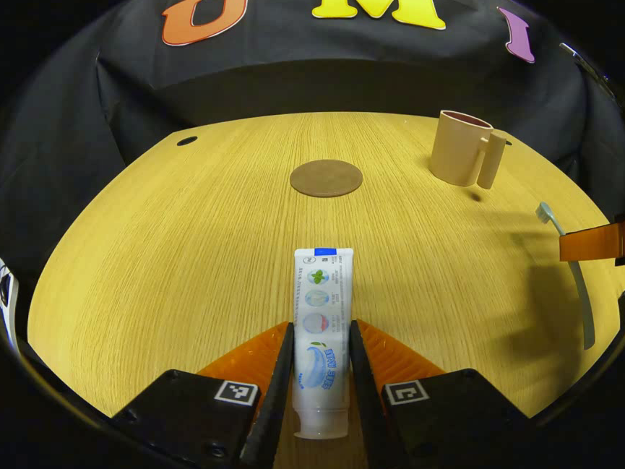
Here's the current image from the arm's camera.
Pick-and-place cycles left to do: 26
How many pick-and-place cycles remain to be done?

There are 26 pick-and-place cycles left to do.

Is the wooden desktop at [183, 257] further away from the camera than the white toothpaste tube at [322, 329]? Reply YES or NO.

YES

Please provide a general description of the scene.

A gripper with orange fingers holds a white toothpaste tube above a light wooden table. A round brown coaster and a beige mug rest on the table, and a toothbrush is held by an orange-tipped gripper at the right. Black fabric with colourful letters hangs behind the table.

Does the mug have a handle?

Yes, the mug has a handle.

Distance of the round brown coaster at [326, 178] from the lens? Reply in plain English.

The depth at the round brown coaster at [326, 178] is 9.9 inches.

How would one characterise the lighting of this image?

Bright on the table, with dark surroundings.

